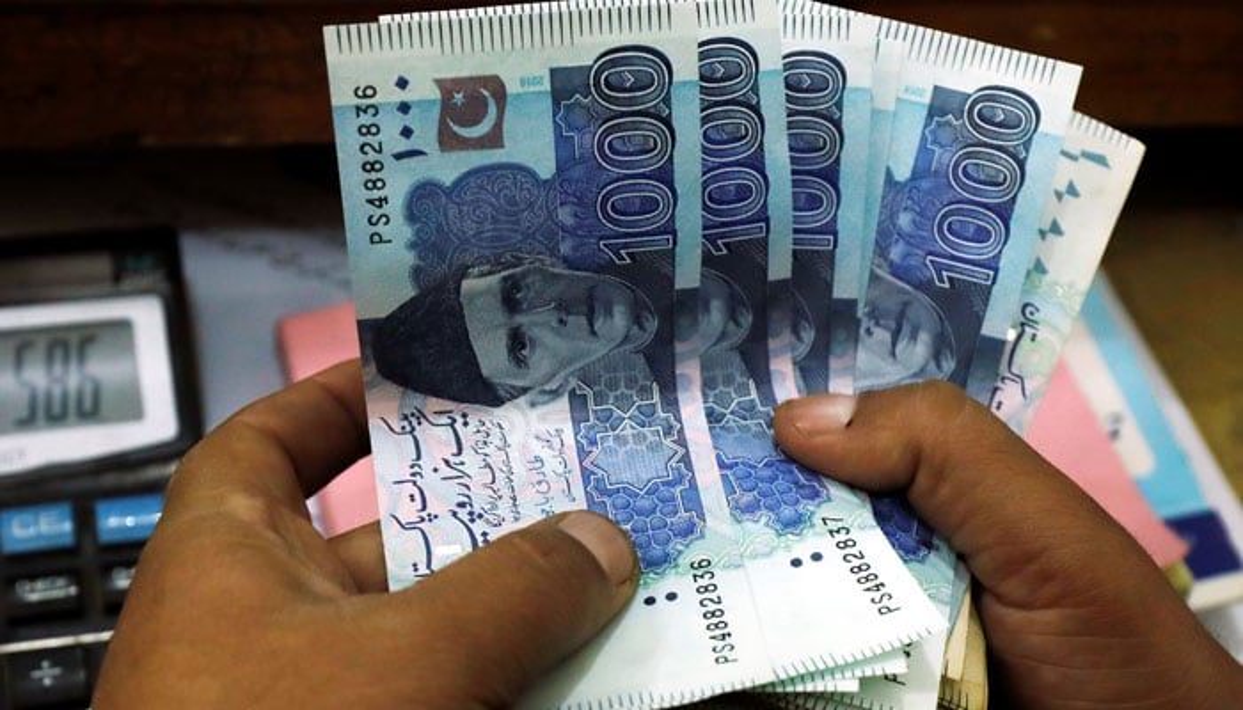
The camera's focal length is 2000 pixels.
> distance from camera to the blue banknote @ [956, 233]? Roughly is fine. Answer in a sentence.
The distance between the lens and the blue banknote @ [956, 233] is 40 cm.
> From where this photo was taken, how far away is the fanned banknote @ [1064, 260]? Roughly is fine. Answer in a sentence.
The camera's distance to the fanned banknote @ [1064, 260] comes out to 40 cm.
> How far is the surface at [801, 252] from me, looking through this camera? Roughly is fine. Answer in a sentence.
From the look of it, the surface at [801, 252] is 39 cm from the camera.
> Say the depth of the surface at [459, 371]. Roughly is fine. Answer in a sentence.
The distance from the camera to the surface at [459, 371] is 38 cm.
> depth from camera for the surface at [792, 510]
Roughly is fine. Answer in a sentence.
The camera's distance to the surface at [792, 510] comes out to 37 cm.
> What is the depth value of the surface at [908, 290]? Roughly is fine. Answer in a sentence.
The camera sees the surface at [908, 290] at a depth of 40 cm.
